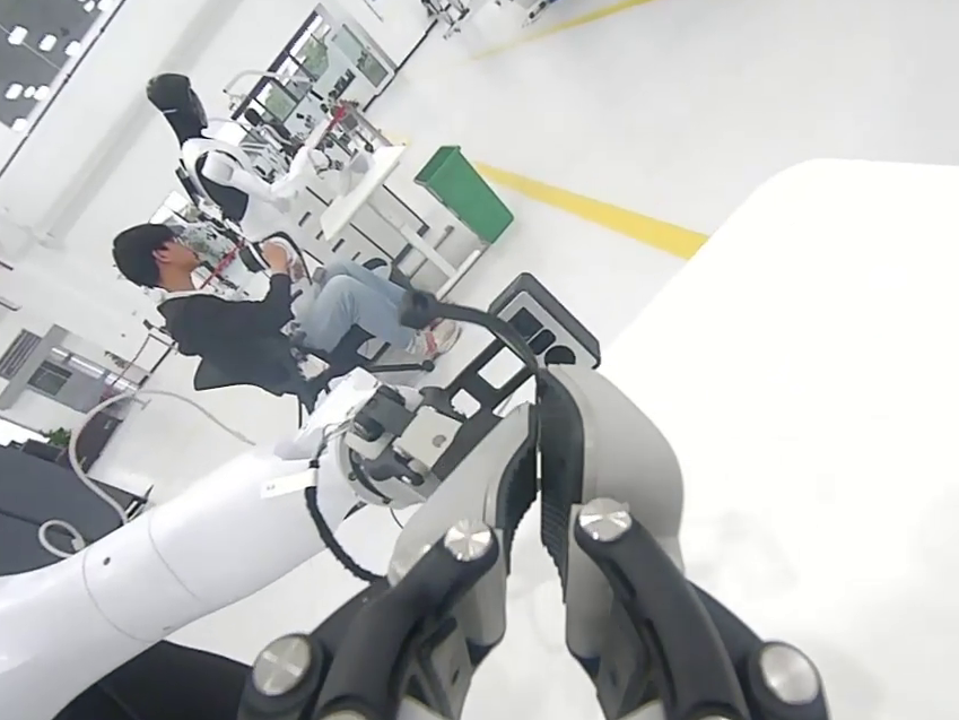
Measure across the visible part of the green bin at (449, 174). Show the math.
True size: about 48.4 cm
Edge pixels: (431, 159), (507, 227)
Apparent size = sqrt((507 - 431)^2 + (227 - 159)^2) = 102 px
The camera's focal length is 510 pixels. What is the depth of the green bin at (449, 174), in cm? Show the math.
Distance from the camera = focal length * true size / apparent size = 510 * 48.4 / 102 = 242.0 cm
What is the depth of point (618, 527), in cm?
8.6
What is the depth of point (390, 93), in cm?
573.1
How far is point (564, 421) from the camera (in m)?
0.111
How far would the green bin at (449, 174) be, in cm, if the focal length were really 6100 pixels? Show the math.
Distance from the camera = focal length * true size / apparent size = 6100 * 48.4 / 102 = 2894.5 cm
